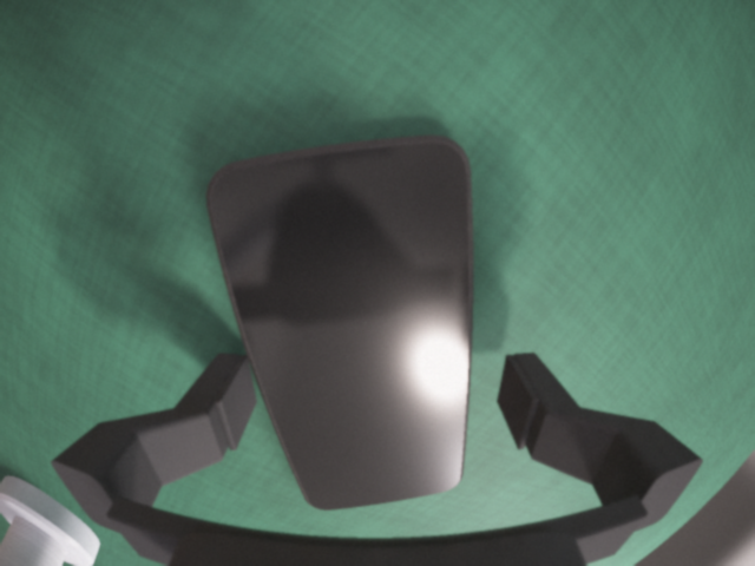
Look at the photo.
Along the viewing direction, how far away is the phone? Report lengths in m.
0.097 m.

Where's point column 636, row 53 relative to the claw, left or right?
Right.

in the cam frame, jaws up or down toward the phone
Up.

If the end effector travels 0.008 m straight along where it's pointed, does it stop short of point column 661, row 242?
Yes.

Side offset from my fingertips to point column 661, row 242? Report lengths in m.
Right by 0.115 m.

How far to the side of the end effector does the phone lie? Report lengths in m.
Left by 0.006 m.

